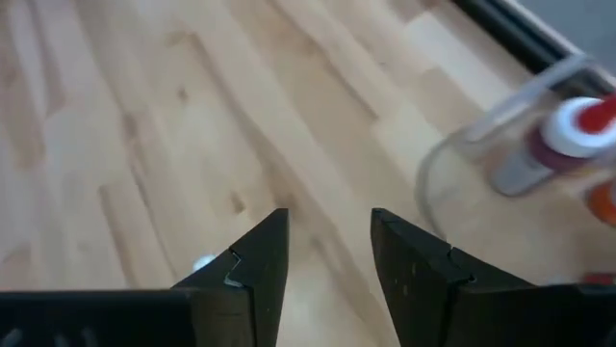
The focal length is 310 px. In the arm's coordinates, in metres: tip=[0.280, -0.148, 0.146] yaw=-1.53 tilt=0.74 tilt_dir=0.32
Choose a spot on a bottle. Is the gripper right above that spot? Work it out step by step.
Bottle: pixel (574, 135)
Going straight down, the gripper lands at: (367, 259)
Error right in the picture: about 0.110 m
Error up in the picture: about 0.049 m
Picture right, in the arm's axes = (cos(yaw), sin(yaw)) = (cos(-1.53), sin(-1.53)) = (0.041, -0.999)
Picture up, in the arm's axes = (-sin(yaw), cos(yaw)) = (0.999, 0.041)
Move = error right * picture right + error up * picture up = 0.110 * (0.041, -0.999) + 0.049 * (0.999, 0.041) = (0.053, -0.108) m
New position = tip + move = (0.280, -0.148) + (0.053, -0.108) = (0.333, -0.256) m
Distance to move = sqrt(0.053^2 + (-0.108)^2) = 0.120 m
Lined up (within 0.02 m)? 0.120 >= 0.02, so no
